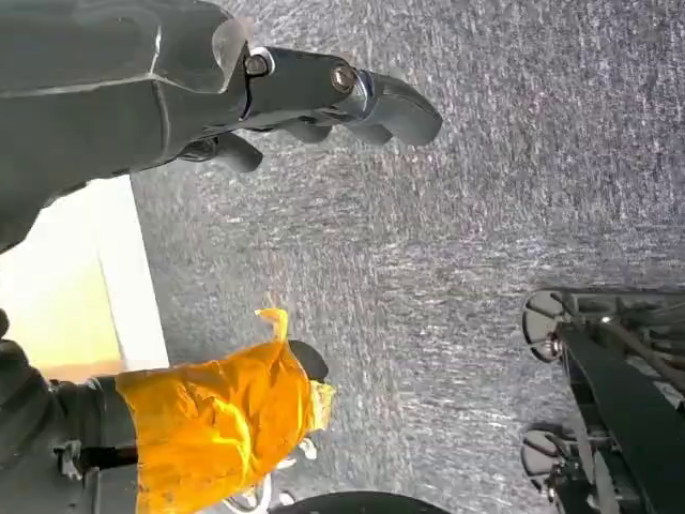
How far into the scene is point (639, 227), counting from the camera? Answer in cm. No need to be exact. 38
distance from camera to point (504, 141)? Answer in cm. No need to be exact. 43
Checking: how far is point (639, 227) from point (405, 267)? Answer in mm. 234
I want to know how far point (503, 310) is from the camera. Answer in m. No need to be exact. 0.47
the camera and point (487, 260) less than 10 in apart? Nope
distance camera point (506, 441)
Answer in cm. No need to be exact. 49
